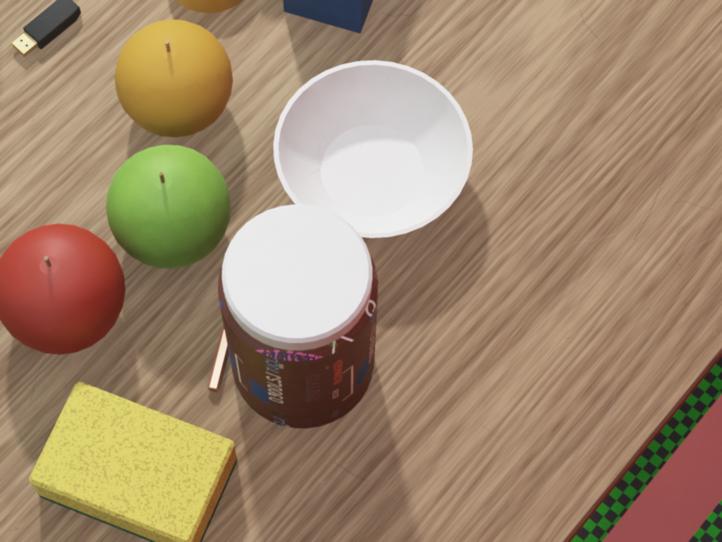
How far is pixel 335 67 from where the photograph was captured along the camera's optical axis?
3.325ft

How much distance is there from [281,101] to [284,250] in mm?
221

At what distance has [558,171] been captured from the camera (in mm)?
1027

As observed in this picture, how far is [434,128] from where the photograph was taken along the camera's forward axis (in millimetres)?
1020

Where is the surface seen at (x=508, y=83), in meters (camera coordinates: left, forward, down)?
(-0.096, 1.052, -0.123)

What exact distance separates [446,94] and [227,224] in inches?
6.34

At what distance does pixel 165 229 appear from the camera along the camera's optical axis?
3.089 feet

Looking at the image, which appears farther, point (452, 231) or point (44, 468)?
point (452, 231)

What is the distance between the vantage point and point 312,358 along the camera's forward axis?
2.771ft

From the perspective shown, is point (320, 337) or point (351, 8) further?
point (351, 8)

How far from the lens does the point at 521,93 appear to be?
1049 mm

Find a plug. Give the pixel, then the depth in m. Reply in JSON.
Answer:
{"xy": [47, 26], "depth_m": 1.053}

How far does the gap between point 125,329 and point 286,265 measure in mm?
177

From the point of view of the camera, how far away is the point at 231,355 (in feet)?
2.974

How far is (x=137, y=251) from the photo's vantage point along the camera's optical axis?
37.62 inches

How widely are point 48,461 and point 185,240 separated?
150mm

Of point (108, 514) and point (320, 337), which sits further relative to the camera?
point (108, 514)

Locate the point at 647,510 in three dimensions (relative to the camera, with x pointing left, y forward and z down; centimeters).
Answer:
(-8.8, 49.4, 7.4)
